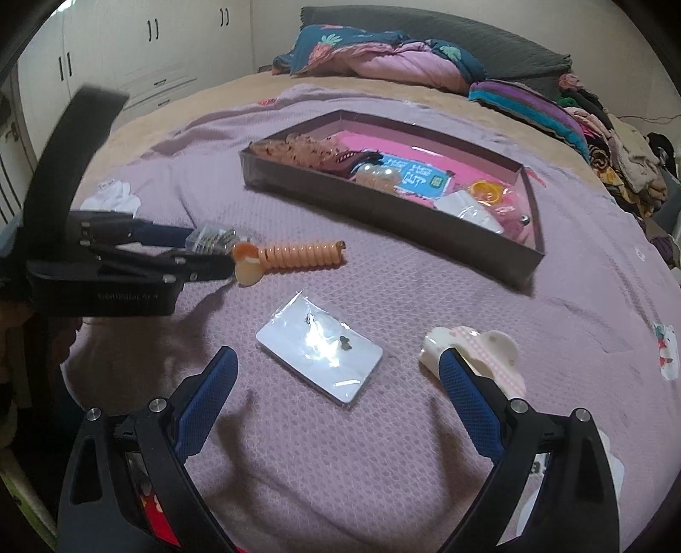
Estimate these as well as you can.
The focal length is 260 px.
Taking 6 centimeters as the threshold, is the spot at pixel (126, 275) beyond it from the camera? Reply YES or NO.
YES
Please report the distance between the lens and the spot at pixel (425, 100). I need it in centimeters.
67.8
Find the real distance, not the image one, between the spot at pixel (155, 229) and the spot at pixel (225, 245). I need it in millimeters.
63
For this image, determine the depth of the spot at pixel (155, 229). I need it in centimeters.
16.7
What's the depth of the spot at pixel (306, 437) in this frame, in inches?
4.6
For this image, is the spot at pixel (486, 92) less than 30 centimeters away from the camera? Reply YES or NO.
NO
